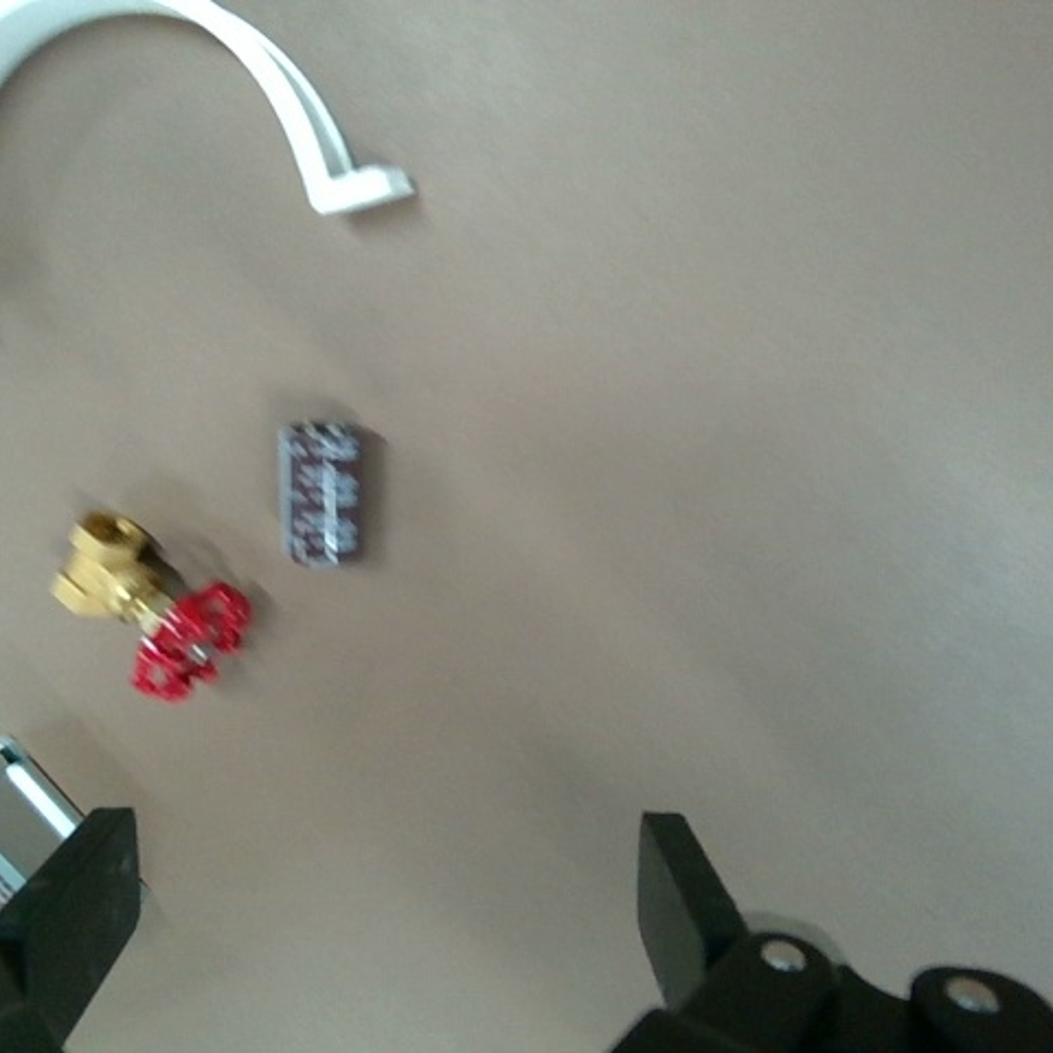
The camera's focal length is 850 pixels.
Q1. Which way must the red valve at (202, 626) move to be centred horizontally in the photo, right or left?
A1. right

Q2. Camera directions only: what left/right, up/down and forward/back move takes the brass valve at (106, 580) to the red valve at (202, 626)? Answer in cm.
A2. right: 4.2; down: 1.6; back: 1.7

